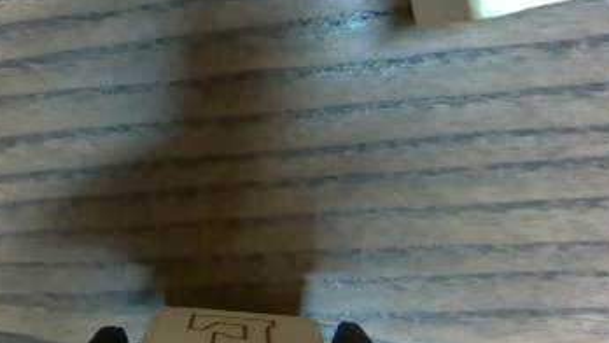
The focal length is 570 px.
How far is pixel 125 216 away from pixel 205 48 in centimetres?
3.6

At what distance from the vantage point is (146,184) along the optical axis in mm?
108

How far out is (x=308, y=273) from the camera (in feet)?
0.377

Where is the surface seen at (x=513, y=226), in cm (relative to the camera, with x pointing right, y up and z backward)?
(3.9, -1.0, -11.7)

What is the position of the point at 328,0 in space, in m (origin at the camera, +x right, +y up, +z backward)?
(0.004, 0.031, -0.103)

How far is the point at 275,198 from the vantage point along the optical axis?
111mm

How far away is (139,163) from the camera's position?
0.350ft

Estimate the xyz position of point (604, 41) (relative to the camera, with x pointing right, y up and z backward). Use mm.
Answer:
(53, 23, -110)

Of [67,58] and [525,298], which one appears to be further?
[525,298]

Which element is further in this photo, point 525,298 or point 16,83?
point 525,298

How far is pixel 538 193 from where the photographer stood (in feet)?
0.379

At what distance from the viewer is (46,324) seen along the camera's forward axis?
0.112 m

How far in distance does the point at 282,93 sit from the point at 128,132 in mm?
30

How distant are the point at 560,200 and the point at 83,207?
0.092m

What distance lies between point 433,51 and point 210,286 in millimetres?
62

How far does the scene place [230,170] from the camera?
0.109 meters

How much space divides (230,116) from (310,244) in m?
0.030

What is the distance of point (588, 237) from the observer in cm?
11.9

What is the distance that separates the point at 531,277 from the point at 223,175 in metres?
0.063

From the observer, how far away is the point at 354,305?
11.7cm
